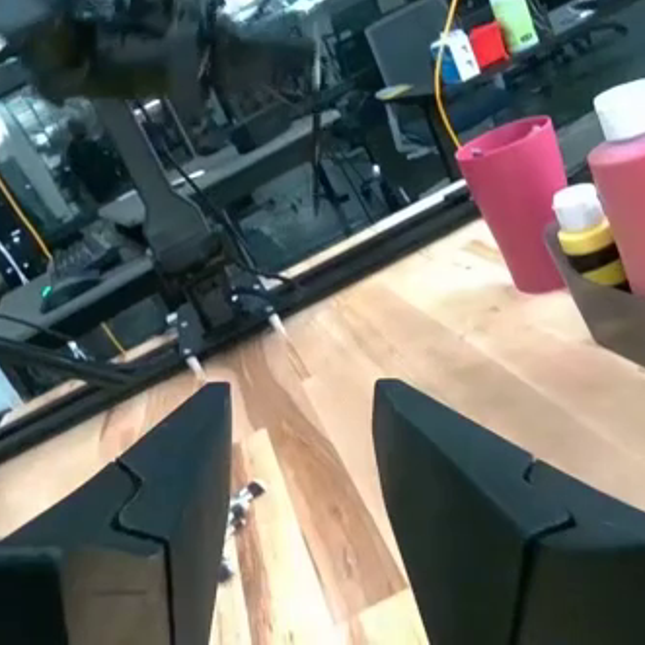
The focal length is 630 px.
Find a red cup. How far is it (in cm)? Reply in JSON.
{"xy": [509, 158], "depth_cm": 48.6}
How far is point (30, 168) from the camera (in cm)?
384.6
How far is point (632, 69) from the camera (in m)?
3.735
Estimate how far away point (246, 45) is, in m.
0.452
